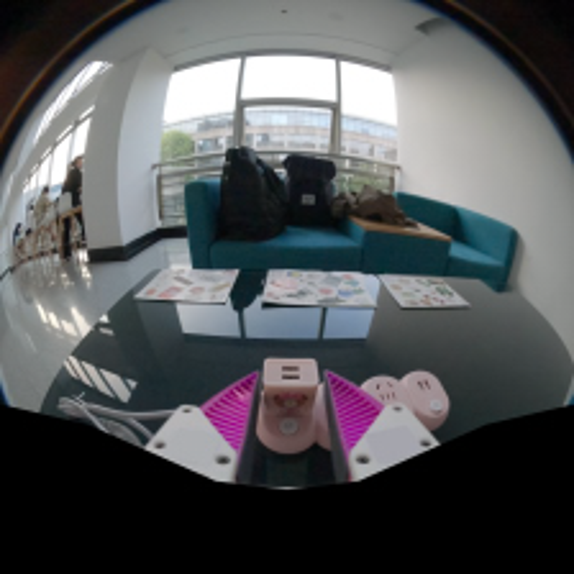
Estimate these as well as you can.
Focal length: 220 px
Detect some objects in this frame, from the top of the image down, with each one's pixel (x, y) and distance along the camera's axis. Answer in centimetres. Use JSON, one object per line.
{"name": "black backpack", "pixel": [308, 183], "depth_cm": 114.7}
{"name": "black backpack", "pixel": [252, 198], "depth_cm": 79.7}
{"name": "brown bag", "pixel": [370, 203], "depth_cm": 87.9}
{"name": "teal sofa", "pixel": [344, 247], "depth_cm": 83.8}
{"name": "sticker sheet", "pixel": [180, 285], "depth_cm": 44.8}
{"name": "sticker sheet", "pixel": [283, 285], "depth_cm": 45.9}
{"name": "sticker sheet", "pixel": [406, 290], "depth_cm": 45.2}
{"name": "pink power strip", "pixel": [424, 393], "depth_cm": 17.7}
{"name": "pink power strip", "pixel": [285, 421], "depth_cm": 15.8}

